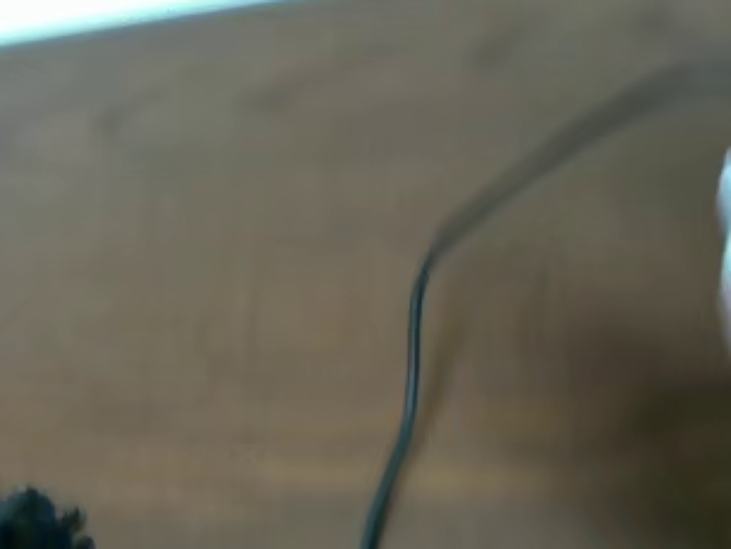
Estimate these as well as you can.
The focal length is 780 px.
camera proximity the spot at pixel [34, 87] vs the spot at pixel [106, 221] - The spot at pixel [106, 221].
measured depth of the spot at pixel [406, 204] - 40.0cm.
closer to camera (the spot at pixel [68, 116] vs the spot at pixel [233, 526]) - The spot at pixel [233, 526].
